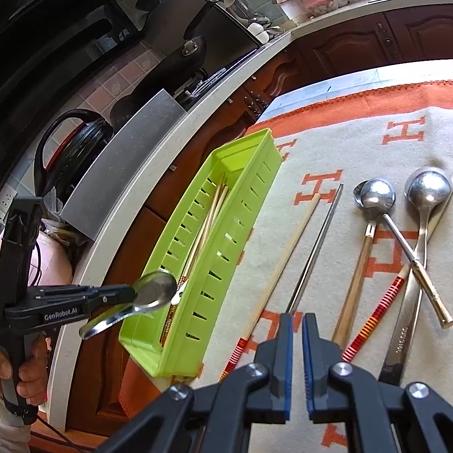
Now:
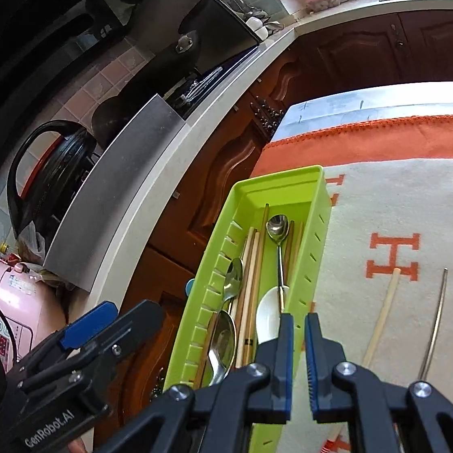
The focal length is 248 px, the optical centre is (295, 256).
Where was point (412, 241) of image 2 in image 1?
[335, 175]
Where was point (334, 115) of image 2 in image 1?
[305, 100]
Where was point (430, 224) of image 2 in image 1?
[352, 162]
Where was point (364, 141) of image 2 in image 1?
[319, 114]
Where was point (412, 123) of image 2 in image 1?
[361, 95]
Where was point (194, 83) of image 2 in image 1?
[200, 82]
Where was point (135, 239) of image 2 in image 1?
[135, 198]
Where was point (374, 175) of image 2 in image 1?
[318, 136]
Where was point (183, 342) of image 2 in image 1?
[153, 263]
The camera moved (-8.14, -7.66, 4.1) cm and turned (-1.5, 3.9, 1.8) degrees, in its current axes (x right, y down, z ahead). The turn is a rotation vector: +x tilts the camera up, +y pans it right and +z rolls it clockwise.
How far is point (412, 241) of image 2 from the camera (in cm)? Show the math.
Same point in image 1: (335, 175)
Lens distortion: too large to triangulate
Estimated depth ≈ 20.0 cm
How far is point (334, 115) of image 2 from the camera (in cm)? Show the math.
Same point in image 1: (305, 100)
Lens distortion: too large to triangulate
Estimated depth ≈ 34.8 cm
